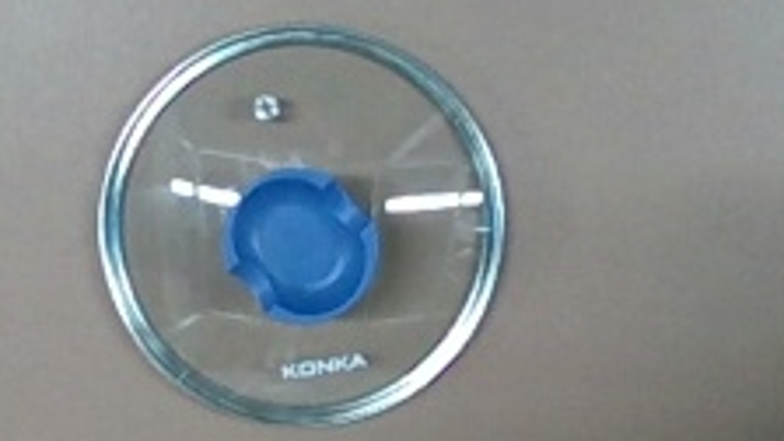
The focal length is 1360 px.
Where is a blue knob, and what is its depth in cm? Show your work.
Pixel: (299, 243)
Endpoints: (253, 190), (353, 307)
Span in pixels = √((353 − 253)² + (307 − 190)²) = 154 px
Physical span ≈ 6.0 cm
Distance from the camera = focal length × physical span ÷ span in pixels = 1360 × 6.0 ÷ 154 = 53.0 cm
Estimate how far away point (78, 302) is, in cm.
59.8
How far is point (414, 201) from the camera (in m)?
0.586
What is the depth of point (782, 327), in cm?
59.5
